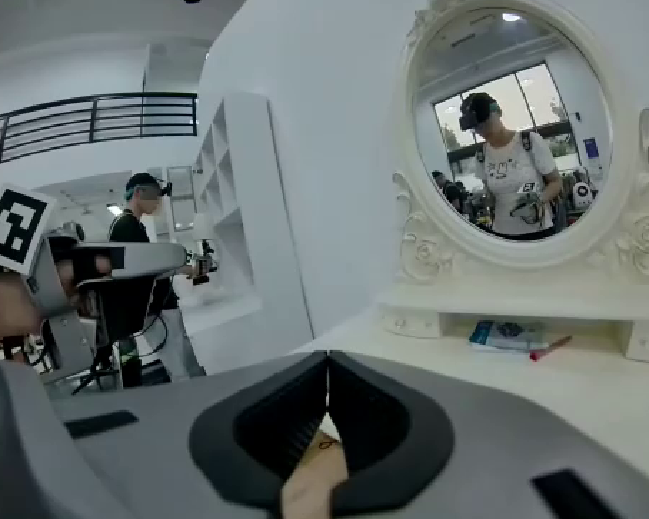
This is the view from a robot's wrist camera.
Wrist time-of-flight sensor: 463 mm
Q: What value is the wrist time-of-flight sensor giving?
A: 463 mm
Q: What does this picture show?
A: It shows a close view of a gripper in front of a white dressing table with an ornate mirror, with a person wearing a headset off to the left.
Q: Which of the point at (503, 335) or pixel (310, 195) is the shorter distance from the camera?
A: the point at (503, 335)
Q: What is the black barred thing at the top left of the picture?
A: A balcony railing
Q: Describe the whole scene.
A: A grey and black gripper fills the bottom of the view, facing a white vanity table with a carved mirror that reflects a person in a white T-shirt and a headset. On the left, another person in dark clothing stands near white shelves, with a black railing on an upper level above. A few small items, including something red and pen-shaped, lie on the table under the mirror.
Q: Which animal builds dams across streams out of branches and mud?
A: Beavers build dams out of branches and mud.
